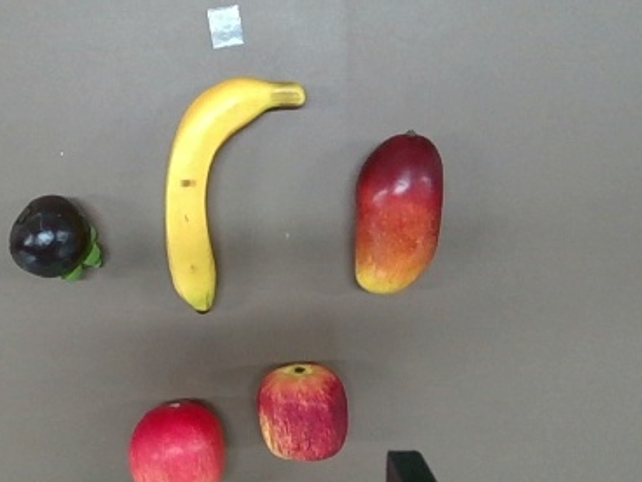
need width of the apple at (300, 402)
Give it in centimetres. A rough figure will do.
approximately 7 centimetres

distance the apple at (300, 402) and the bright red round fruit at (177, 451)
Give it in centimetres. A rough figure will do.
approximately 10 centimetres

